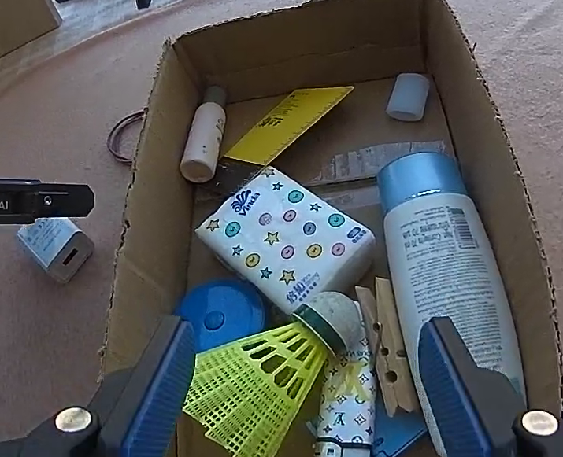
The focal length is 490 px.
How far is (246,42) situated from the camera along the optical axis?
0.287 m

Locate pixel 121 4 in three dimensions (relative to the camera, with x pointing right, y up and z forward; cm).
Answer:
(-17.3, 23.6, 46.0)

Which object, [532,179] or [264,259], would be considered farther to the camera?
[532,179]

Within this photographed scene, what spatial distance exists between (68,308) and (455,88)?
0.264 metres

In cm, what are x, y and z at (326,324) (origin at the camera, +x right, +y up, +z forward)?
(1.7, -3.8, 18.9)

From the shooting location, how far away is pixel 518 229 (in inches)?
7.10

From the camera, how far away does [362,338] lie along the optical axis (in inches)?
8.13

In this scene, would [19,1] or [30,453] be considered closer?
[30,453]

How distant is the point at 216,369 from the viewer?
178 millimetres

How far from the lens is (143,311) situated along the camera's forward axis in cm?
21.7

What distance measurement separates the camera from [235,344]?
0.630 ft

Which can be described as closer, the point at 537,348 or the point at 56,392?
the point at 537,348

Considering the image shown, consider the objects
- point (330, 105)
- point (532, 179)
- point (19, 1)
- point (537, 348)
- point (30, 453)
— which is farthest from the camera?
point (19, 1)

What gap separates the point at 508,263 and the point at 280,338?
0.331 ft

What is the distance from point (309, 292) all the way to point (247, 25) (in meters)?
0.167

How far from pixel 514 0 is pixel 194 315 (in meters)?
0.328

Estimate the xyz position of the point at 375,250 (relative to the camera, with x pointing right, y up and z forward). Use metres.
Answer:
(0.047, -0.011, 0.242)

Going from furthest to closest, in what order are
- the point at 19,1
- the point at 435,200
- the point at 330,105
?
the point at 19,1 > the point at 330,105 > the point at 435,200

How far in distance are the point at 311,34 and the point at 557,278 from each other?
20.0 cm

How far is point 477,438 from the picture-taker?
2.94 inches

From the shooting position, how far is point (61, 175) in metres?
0.343

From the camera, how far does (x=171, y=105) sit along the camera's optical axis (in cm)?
27.4

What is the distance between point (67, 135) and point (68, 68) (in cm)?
9.7
